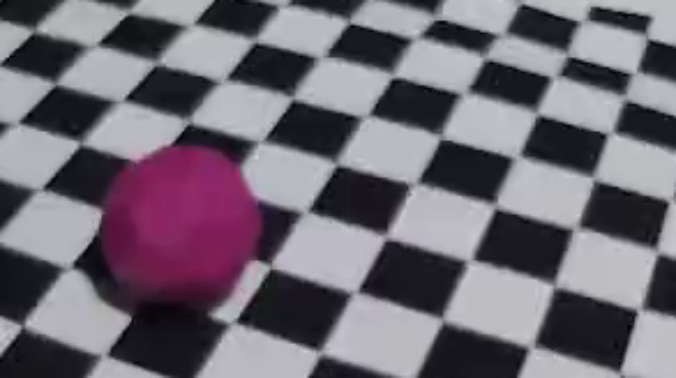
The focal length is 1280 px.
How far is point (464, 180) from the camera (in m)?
0.31
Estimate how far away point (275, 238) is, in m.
0.29
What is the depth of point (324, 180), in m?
0.30
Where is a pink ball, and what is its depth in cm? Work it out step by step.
Location: (181, 227)
Edges: (102, 217), (262, 234)
Size in the image = sqrt((262 - 102)**2 + (234 - 217)**2) = 161 px
True size ~ 3.3 cm
Distance from the camera = focal length * true size / size in the image = 1280 * 3.3 / 161 = 26.2 cm
